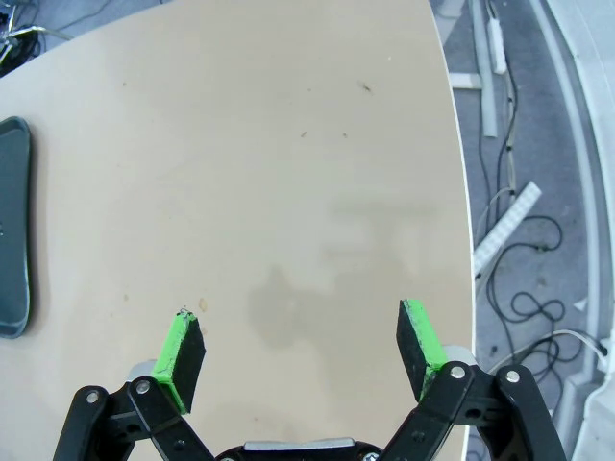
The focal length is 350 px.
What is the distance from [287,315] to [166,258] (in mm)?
116

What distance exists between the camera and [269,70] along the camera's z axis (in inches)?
11.13

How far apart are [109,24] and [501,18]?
132.7 centimetres

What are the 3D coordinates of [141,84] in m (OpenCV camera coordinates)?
(-0.164, -0.150, 0.293)

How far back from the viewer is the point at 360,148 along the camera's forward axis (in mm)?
275

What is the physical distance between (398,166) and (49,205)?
13.91 inches

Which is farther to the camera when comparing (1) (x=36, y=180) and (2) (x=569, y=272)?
(2) (x=569, y=272)

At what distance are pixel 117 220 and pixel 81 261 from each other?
6.3 cm

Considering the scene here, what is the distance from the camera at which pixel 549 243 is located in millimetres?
970

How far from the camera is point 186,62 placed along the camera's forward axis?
11.39 inches

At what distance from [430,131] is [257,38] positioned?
0.18 meters

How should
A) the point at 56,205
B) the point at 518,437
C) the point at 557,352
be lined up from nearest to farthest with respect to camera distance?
the point at 518,437, the point at 56,205, the point at 557,352

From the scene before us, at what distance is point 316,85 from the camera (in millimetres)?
279

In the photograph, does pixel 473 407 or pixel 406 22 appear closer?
pixel 473 407

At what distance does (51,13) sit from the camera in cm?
128.9

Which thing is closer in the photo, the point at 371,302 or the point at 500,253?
the point at 371,302

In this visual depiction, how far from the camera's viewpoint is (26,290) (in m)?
0.29

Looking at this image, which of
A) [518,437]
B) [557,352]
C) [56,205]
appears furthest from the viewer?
[557,352]

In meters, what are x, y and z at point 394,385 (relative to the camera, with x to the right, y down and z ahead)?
(0.073, 0.125, 0.270)

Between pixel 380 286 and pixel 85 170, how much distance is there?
303 millimetres

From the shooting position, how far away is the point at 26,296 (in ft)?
0.96

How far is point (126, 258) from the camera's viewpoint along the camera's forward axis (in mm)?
290

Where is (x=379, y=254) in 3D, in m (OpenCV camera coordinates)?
(0.056, 0.014, 0.273)
